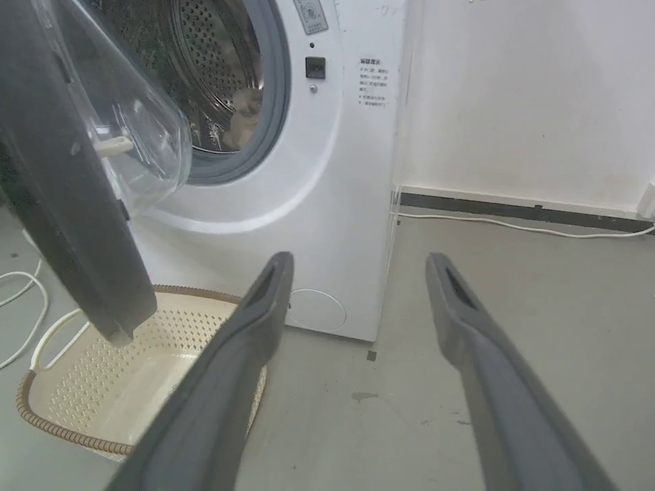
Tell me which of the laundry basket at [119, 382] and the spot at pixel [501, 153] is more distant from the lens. the spot at pixel [501, 153]
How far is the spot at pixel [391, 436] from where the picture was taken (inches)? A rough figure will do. 20 inches
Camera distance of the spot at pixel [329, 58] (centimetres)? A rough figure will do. 36 centimetres
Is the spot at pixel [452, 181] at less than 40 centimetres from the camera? no
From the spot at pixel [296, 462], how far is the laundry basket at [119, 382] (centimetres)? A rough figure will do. 34 centimetres
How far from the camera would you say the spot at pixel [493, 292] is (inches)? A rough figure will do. 29 inches
